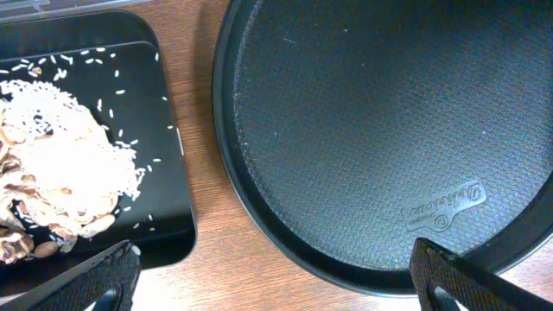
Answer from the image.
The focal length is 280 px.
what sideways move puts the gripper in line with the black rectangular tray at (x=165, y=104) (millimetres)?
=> Just about 93mm to the left.
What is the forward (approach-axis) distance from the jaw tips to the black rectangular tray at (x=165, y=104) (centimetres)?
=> Roughly 16.1cm.
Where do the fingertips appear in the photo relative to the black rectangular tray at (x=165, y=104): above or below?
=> In the photo, the fingertips are below the black rectangular tray at (x=165, y=104).
